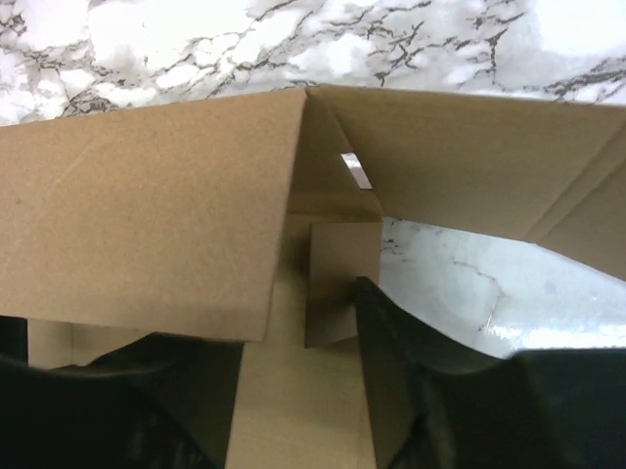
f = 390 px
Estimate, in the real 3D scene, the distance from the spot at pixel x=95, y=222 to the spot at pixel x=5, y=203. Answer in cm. That's roughly 3.2 cm.
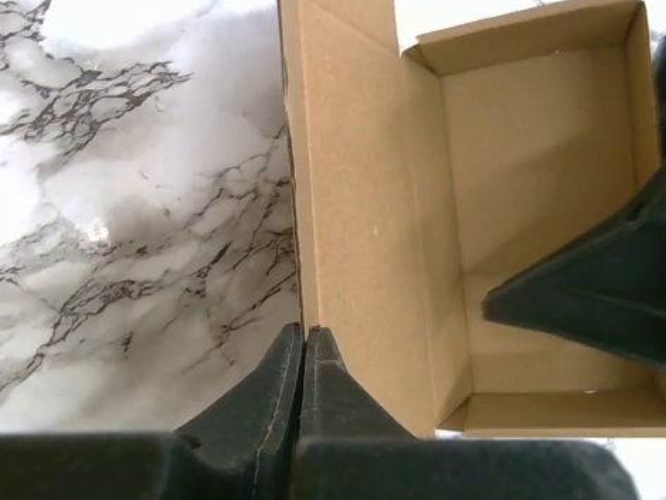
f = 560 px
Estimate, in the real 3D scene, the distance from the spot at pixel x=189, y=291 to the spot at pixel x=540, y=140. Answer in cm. That's roughly 18.1 cm.
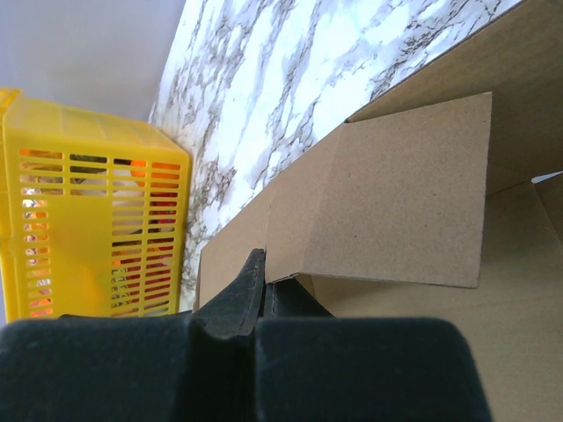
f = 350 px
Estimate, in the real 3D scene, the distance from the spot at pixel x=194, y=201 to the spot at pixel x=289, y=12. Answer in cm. That's roughly 30.3 cm.
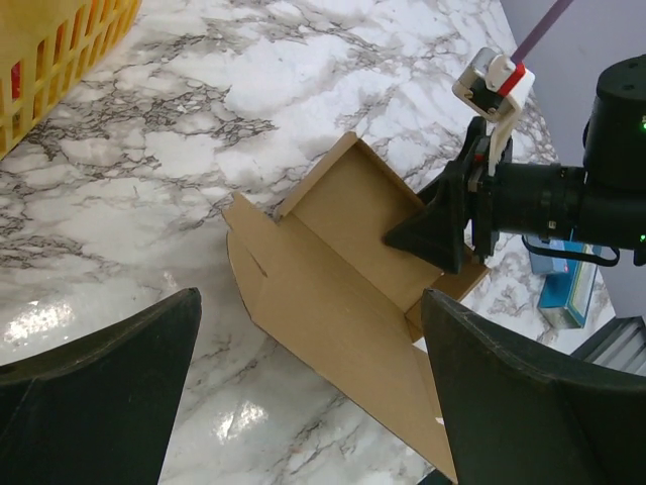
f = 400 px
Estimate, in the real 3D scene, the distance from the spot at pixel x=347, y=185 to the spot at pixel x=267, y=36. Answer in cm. That's roughly 18.9 cm.
